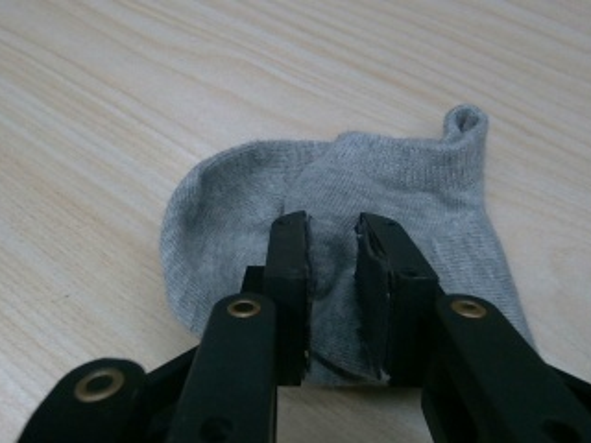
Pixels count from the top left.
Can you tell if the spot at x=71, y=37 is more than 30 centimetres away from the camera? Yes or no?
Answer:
no
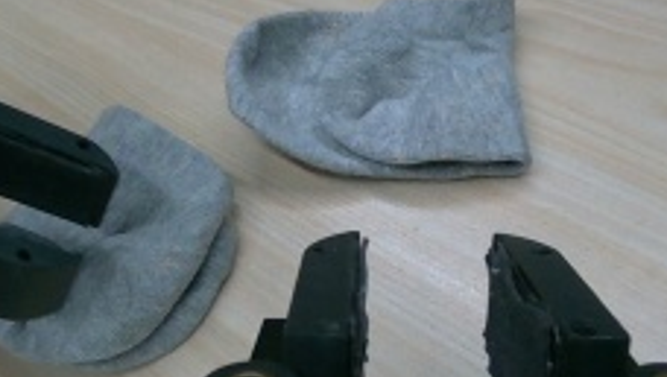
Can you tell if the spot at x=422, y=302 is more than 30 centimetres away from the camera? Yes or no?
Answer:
no
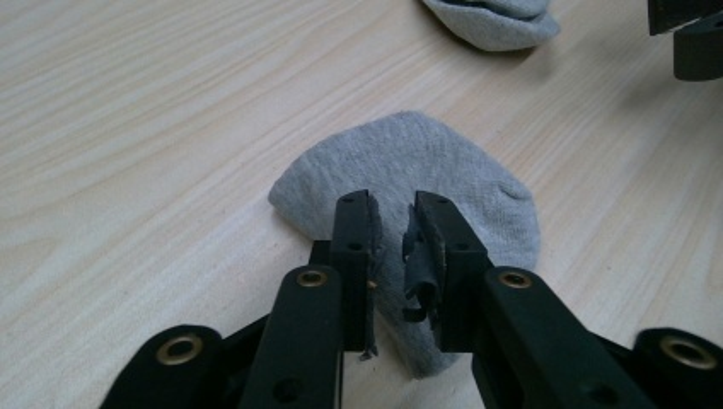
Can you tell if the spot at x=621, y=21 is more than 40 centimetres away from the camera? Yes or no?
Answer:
no
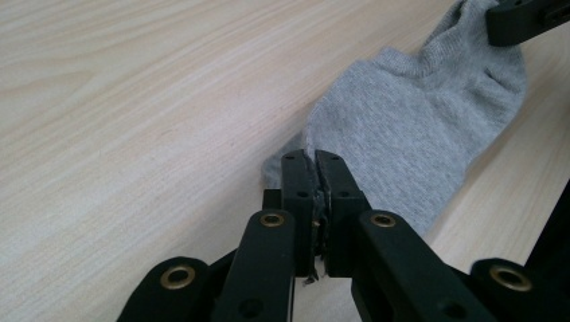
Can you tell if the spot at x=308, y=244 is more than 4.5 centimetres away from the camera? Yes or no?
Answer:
yes
